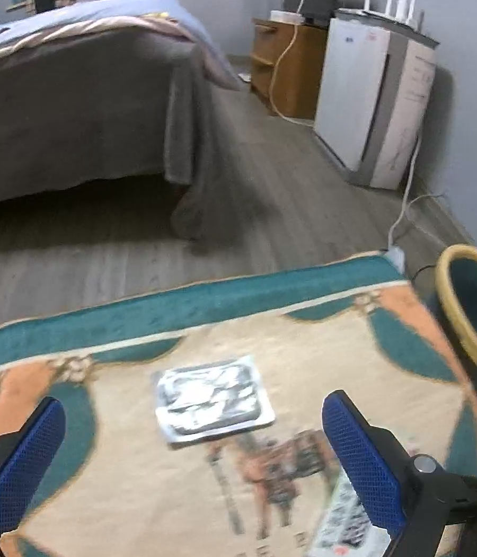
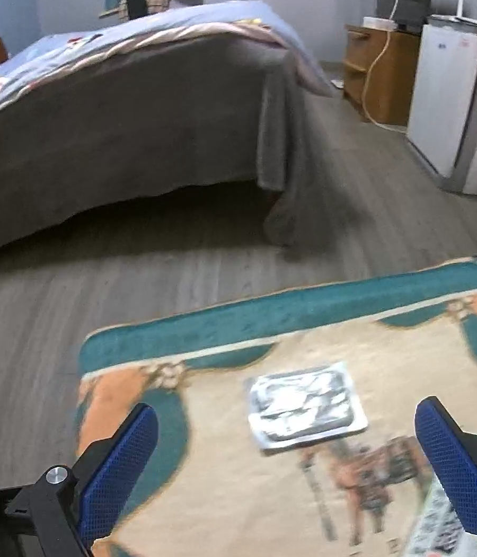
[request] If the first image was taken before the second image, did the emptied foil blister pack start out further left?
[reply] Yes.
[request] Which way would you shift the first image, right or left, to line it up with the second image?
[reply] Right.
